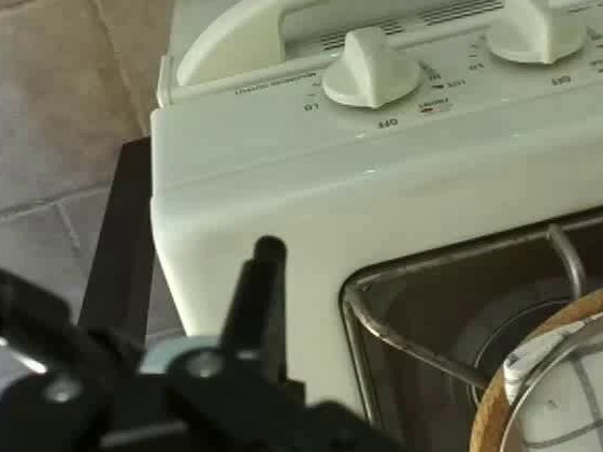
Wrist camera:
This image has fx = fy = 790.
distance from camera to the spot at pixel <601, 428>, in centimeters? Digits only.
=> 36.6
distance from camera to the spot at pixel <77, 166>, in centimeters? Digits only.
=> 124.5
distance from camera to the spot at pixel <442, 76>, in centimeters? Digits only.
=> 39.4
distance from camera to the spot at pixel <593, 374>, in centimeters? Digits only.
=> 35.0
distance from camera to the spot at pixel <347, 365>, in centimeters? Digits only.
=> 40.6
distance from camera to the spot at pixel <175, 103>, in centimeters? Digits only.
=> 41.8
